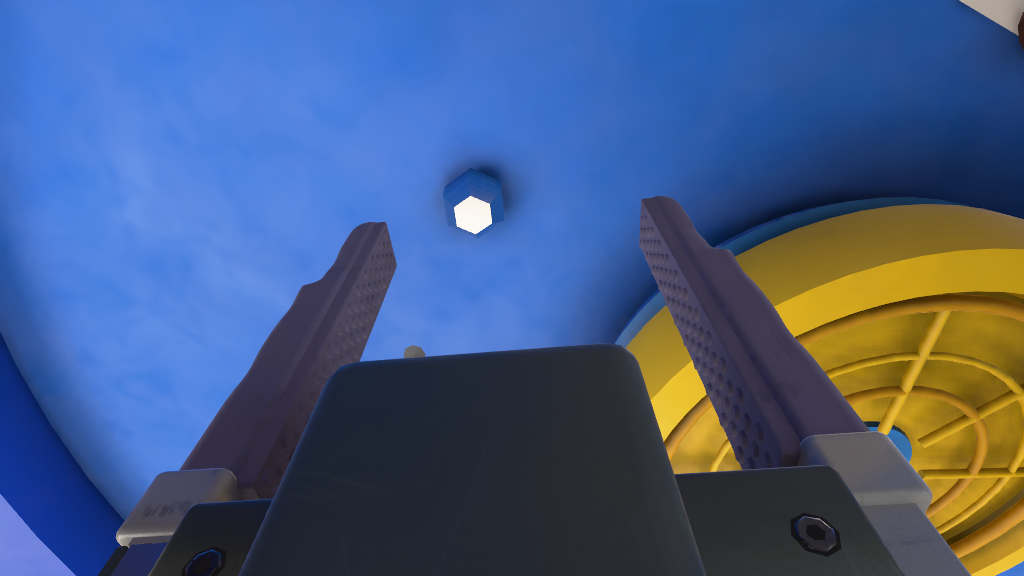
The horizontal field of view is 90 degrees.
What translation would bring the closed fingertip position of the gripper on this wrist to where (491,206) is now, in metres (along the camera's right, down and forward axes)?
(-0.010, -0.018, 0.056)

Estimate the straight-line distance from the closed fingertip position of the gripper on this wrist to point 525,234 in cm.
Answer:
8.5

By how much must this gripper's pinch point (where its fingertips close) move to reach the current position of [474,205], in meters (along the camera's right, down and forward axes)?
(-0.017, -0.018, 0.054)

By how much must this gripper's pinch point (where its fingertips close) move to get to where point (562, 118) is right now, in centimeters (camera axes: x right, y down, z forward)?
(2.1, -5.6, 5.6)

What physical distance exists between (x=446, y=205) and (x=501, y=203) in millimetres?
25

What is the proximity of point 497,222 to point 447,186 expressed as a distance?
0.029 metres

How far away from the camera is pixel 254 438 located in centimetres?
8.8

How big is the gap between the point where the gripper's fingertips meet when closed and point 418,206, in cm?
9.0

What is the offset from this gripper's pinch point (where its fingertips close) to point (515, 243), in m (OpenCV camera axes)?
(0.001, -0.004, 0.086)

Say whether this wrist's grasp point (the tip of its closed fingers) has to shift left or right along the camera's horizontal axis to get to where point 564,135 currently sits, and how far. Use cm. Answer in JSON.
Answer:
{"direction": "right", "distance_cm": 2.3}

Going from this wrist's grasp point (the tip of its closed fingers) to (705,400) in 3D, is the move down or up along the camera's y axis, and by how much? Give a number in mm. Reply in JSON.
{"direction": "down", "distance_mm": 66}

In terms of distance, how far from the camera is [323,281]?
0.133m

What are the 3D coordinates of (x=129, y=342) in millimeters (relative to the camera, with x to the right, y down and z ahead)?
(-208, 30, 279)

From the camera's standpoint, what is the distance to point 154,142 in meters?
0.225

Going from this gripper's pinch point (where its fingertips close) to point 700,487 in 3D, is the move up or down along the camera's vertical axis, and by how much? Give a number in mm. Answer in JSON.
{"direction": "down", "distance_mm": 41}

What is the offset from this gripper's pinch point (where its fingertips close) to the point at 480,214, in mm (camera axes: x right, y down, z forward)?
(-15, -14, 57)

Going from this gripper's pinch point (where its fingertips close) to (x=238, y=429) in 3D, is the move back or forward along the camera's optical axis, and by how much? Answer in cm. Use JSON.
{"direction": "back", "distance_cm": 7.8}

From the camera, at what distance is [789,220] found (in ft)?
0.742

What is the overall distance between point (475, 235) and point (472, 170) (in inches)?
1.16

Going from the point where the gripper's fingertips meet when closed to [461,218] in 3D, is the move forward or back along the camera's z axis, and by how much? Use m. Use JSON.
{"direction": "forward", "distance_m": 0.057}
